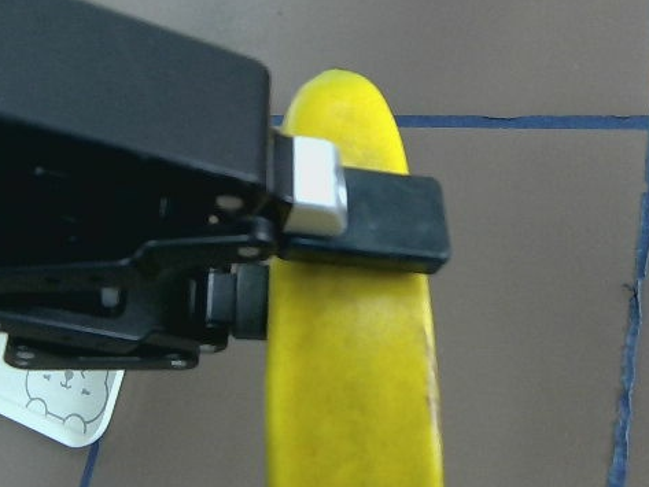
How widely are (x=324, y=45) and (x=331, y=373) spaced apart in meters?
0.47

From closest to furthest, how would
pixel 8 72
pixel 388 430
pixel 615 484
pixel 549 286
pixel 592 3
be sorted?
pixel 8 72
pixel 388 430
pixel 615 484
pixel 549 286
pixel 592 3

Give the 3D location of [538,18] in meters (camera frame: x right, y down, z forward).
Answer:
(0.159, -0.167, 0.472)

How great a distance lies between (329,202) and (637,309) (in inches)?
13.06

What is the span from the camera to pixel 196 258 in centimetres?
13.0

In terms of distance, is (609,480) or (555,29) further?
(555,29)

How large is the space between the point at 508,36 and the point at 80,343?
16.38 inches

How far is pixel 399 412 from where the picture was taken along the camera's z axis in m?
0.12

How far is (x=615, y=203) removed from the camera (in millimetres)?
416

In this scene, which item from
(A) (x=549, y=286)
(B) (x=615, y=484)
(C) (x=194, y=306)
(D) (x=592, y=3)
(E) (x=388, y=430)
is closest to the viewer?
(E) (x=388, y=430)

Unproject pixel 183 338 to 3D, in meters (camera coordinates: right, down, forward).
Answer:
(-0.038, 0.026, 0.172)

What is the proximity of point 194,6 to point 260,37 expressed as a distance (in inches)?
4.22

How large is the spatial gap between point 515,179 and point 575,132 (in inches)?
1.97

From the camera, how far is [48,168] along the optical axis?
0.340 feet

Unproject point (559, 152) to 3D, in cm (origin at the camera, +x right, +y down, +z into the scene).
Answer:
(16.0, -6.2, 44.0)

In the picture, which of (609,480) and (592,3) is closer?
(609,480)

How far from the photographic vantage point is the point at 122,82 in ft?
0.34

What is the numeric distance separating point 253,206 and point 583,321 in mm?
340

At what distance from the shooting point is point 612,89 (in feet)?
1.43

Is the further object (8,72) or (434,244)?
(434,244)

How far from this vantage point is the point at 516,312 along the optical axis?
426 millimetres

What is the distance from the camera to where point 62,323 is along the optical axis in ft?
0.52

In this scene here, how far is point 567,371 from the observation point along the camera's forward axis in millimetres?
403
